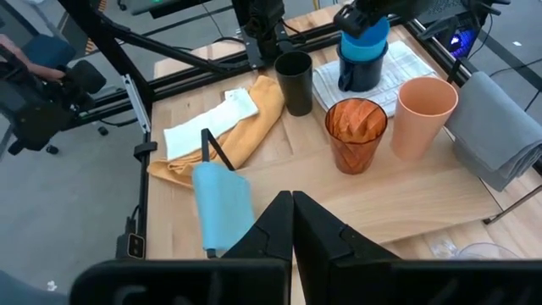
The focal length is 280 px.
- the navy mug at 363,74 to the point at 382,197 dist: 26.9 cm.
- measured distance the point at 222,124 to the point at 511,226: 56.8 cm.
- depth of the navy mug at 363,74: 57.7 cm.
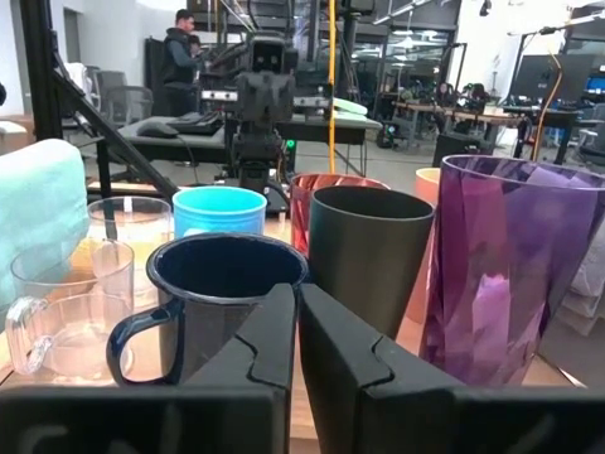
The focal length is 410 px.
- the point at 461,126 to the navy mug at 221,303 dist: 510.0 cm.
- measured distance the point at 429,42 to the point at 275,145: 480.3 cm.
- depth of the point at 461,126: 482.2 cm.
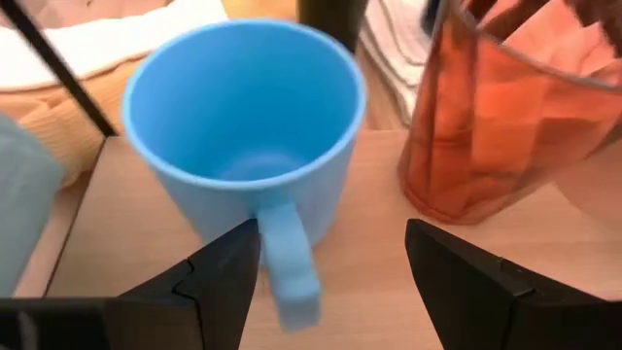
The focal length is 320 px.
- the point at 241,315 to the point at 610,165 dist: 21.2 cm.
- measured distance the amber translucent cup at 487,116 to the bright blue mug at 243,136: 12.2 cm.
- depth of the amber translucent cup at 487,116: 11.7 cm.
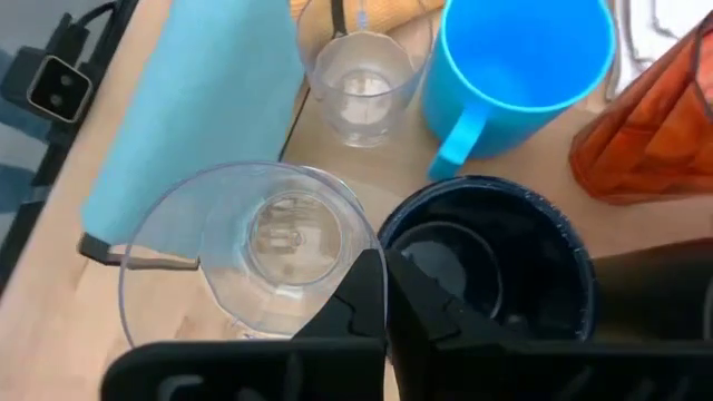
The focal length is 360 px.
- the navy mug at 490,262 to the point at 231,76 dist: 18.4 cm.
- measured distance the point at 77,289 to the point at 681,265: 39.5 cm.
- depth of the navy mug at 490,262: 22.8 cm.
